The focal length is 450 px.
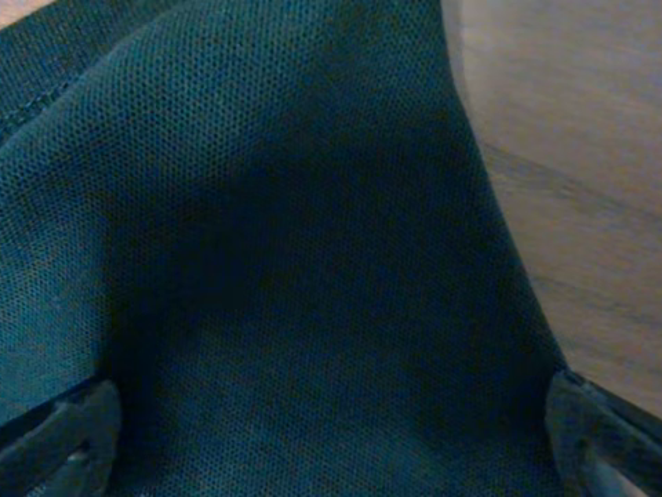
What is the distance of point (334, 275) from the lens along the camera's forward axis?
9.4 cm

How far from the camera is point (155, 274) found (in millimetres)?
91

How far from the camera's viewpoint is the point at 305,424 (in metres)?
0.098

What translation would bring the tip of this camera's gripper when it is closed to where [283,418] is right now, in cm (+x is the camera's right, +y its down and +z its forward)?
(-1.0, 0.3, 0.3)

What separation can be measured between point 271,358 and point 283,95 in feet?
0.176

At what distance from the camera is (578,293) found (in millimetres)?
96

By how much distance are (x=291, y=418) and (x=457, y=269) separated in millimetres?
48

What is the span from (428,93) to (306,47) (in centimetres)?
2.5

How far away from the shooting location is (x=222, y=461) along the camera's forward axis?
0.324 feet

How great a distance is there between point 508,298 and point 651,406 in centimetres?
4.3

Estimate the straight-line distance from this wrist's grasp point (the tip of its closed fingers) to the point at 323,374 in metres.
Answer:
0.007

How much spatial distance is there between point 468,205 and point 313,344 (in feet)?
0.143

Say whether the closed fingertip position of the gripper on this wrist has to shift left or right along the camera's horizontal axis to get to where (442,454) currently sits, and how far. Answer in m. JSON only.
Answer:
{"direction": "right", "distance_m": 0.026}

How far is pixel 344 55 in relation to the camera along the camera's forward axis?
0.083 m

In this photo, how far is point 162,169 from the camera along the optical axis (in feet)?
0.273

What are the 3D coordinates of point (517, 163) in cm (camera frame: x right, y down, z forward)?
(3.9, -1.8, 9.3)

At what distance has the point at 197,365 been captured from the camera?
0.316 feet

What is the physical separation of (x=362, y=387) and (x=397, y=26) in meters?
0.074

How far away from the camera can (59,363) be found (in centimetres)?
9.3

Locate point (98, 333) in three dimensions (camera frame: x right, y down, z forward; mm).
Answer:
(-48, 18, 93)

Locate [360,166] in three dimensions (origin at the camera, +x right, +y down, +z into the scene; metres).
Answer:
(0.006, -0.016, 0.090)
